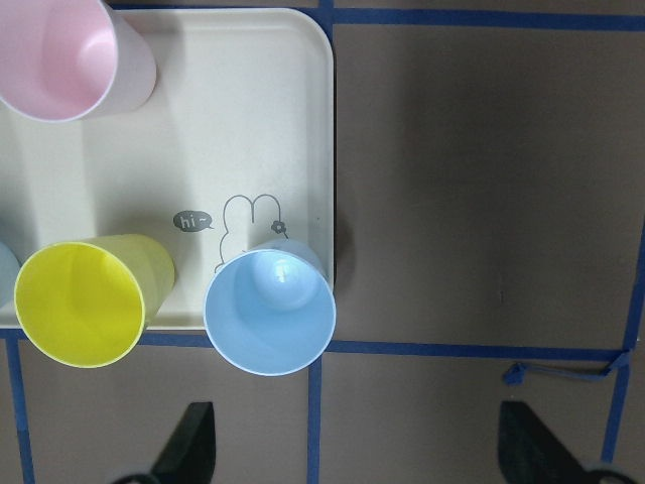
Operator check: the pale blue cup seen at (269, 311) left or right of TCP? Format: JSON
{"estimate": "left"}
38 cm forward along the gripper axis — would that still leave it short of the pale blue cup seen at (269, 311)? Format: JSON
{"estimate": false}
